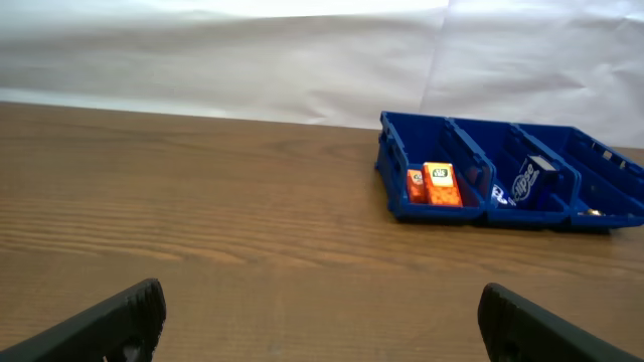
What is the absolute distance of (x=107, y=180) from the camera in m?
0.41

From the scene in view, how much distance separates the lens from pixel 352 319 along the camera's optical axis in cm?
27.4

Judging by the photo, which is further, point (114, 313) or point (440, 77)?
point (440, 77)

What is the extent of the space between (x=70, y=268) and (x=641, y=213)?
1.986 ft

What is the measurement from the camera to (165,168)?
44.1 centimetres

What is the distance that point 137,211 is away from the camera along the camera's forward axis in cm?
36.3

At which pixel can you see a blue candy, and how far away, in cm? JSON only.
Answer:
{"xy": [525, 179], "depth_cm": 40.8}

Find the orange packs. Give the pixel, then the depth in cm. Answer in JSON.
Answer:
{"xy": [440, 183], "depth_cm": 38.7}

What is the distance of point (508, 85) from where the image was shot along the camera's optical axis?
22.53 inches

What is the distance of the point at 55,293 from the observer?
26.8 centimetres

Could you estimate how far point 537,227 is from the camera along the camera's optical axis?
40.1cm

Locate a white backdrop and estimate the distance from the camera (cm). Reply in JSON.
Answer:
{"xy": [303, 50], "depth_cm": 53.5}

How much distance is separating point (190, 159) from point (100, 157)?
12.1 cm

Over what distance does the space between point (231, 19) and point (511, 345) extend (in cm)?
55.4

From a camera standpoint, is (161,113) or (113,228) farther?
(161,113)

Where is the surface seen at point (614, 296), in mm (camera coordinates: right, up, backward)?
(297, -113, -321)

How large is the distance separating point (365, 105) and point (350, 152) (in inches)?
4.49

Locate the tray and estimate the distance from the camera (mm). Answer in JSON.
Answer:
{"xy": [392, 171], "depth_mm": 397}

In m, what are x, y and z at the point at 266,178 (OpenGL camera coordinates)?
(-0.066, 0.005, -0.442)

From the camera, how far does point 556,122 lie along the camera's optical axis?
2.008ft

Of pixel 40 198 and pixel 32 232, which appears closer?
pixel 32 232
